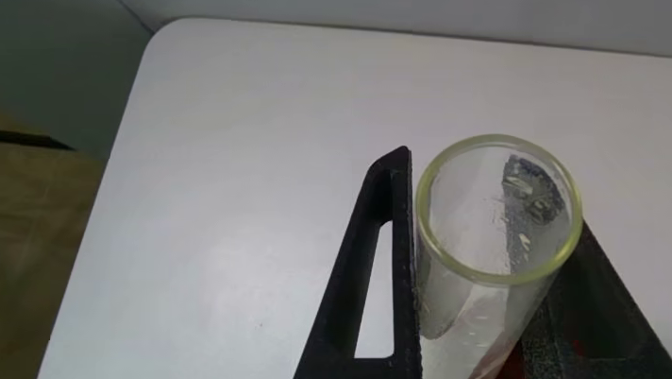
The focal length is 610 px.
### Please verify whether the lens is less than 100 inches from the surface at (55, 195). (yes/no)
yes

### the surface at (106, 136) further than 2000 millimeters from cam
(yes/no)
no

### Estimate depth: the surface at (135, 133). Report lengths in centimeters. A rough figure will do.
40 centimeters

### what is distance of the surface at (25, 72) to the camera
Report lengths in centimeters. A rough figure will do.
66 centimeters

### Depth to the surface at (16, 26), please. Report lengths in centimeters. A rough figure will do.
53 centimeters

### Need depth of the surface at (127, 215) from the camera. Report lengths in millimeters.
388 millimeters

